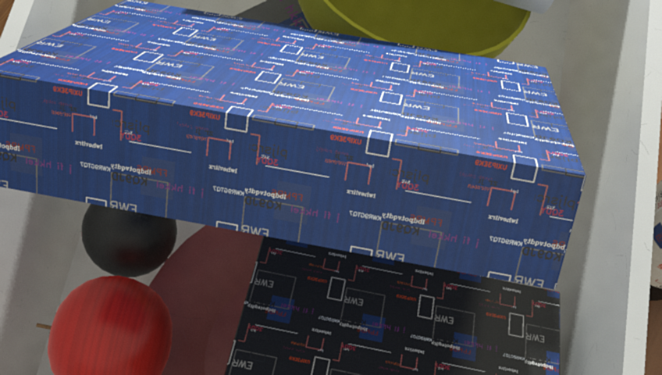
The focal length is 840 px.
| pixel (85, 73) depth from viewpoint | 15.8 in |
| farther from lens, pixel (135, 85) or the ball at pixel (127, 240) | the ball at pixel (127, 240) |
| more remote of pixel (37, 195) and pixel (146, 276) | pixel (146, 276) |
